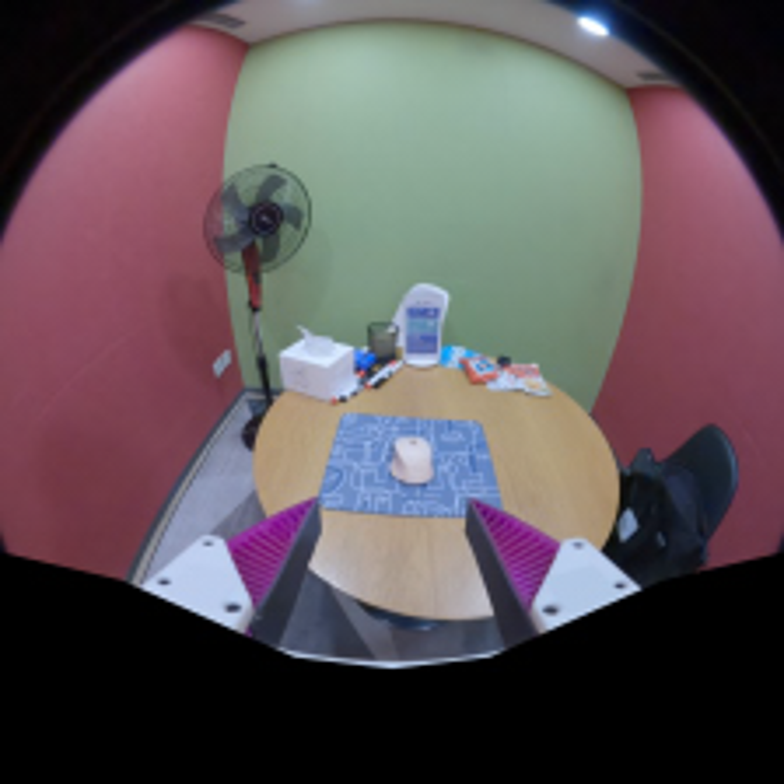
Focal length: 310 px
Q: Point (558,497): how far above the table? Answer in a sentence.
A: It's 0.0 centimeters up.
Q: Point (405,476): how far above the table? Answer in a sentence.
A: It's 2.0 centimeters up.
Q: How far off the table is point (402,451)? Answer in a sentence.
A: It's 4.7 centimeters up.
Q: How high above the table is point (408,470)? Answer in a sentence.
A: Its height is 3.1 centimeters.
